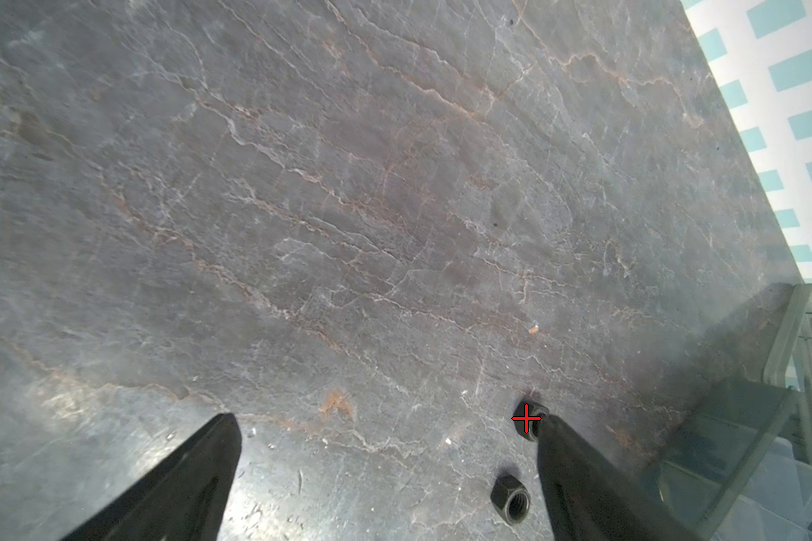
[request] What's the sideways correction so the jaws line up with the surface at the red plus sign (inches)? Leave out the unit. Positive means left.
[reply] -3.6
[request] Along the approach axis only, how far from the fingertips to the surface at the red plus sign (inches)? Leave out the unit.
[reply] 2.6
